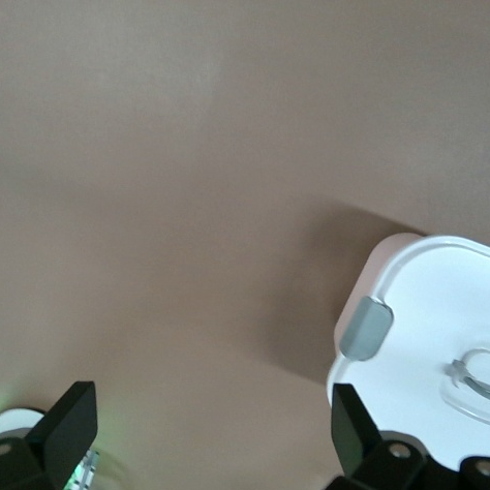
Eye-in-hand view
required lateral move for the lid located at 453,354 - Right
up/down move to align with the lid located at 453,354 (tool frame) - 6 cm down
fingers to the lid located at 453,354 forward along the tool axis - 23 cm
